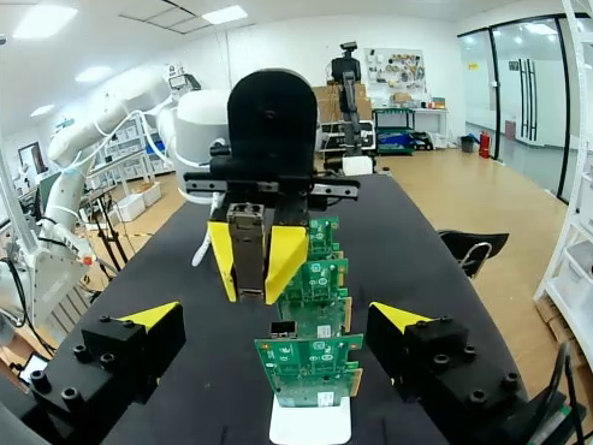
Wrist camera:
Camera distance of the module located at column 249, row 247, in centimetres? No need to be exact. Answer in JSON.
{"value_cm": 10}
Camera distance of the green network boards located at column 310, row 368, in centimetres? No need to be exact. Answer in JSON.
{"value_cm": 15}
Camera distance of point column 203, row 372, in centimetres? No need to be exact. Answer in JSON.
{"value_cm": 26}
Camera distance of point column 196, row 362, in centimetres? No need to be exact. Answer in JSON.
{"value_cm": 27}
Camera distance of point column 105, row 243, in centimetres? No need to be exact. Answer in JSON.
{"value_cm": 143}
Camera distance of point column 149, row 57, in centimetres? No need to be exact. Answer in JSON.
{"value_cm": 353}
